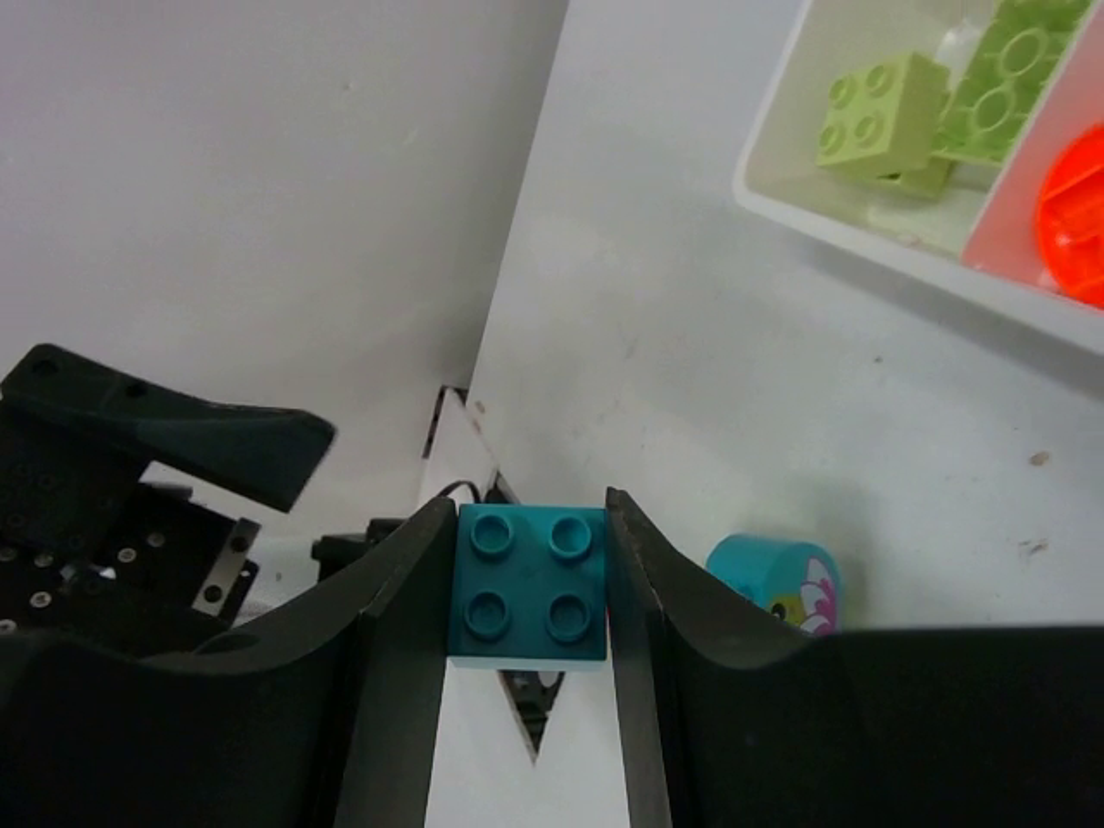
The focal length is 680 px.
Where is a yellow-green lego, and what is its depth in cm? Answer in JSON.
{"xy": [884, 107], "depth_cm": 21.2}
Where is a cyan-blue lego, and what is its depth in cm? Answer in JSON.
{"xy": [530, 561], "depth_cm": 14.4}
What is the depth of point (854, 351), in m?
0.27
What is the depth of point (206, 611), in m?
0.24
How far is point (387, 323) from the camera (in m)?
0.73
